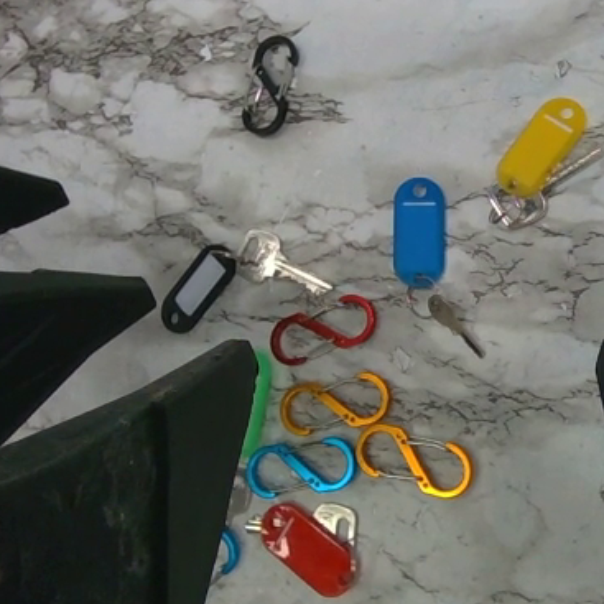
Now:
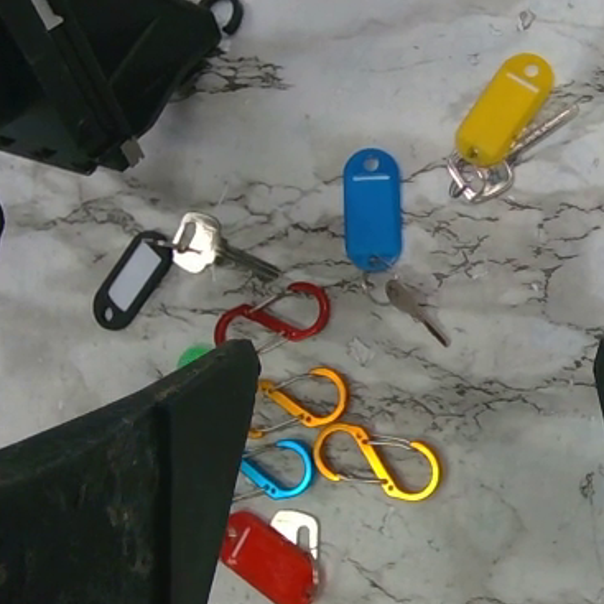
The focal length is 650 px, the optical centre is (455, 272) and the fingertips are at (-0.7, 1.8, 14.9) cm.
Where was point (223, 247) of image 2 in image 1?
[281, 261]
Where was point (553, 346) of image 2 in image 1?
[579, 361]
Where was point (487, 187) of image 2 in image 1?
[523, 215]
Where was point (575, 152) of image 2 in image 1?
out of view
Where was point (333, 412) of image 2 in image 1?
[375, 414]
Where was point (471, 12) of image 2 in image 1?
[514, 60]
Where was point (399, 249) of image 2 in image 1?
[441, 268]
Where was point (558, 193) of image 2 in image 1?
[588, 223]
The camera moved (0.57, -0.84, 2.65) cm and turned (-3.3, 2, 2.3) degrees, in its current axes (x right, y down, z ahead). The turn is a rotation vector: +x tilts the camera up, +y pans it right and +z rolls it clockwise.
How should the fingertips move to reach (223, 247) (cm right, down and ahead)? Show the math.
In image 1: (281, 261)
Lens distortion: small
Corrected for the turn = (281, 261) rotated by (3.3, -2, -2.3) degrees = (255, 231)
Parallax in x = 255 - 223 = 32 px
Pixels from centre = 255 - 455 = -200 px
Depth = (focal length * move right - pixels from centre * move ahead) / parallax = (650 * 0.57 - (-200) * 2.65) / 32 = (370.5 - (-530)) / 32 = 900.5 / 32 = 28.1 cm
Right of the camera = (x - centre x) * depth / focal length = (223 - 455) * 28.1 / 650 = -10.0 cm
Down from the camera = (y - centre y) * depth / focal length = (247 - 272) * 28.1 / 650 = -1.1 cm
From the fingertips = (right, down, depth) - fingertips = (-10.0, -1.1, 28.1) - (-0.7, 1.8, 14.9) = (-9.3, -2.9, 13.2) cm
Between the fingers? no
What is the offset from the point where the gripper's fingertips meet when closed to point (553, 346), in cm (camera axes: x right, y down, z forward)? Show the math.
In image 1: (579, 361)
Lens distortion: small
Corrected for the turn = (579, 361) rotated by (3.3, -2, -2.3) degrees = (558, 318)
Parallax in y = 318 - 346 = -28 px
Pixels from centre = 318 - 272 = 46 px
Depth = (focal length * move down - pixels from centre * move ahead) / parallax = (650 * (-0.84) - 46 * 2.65) / (-28) = (-546 - 121.9) / (-28) = -667.9 / (-28) = 23.9 cm
Right of the camera = (x - centre x) * depth / focal length = (553 - 455) * 23.9 / 650 = 3.6 cm
Down from the camera = (y - centre y) * depth / focal length = (346 - 272) * 23.9 / 650 = 2.7 cm
From the fingertips = (right, down, depth) - fingertips = (3.6, 2.7, 23.9) - (-0.7, 1.8, 14.9) = (4.3, 0.9, 9.0) cm
Between the fingers? no
